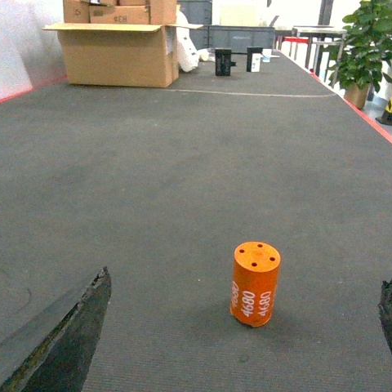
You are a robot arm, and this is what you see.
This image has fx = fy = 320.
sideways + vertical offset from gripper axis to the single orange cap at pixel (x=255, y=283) right 3.7 centimetres; down 15.1 centimetres
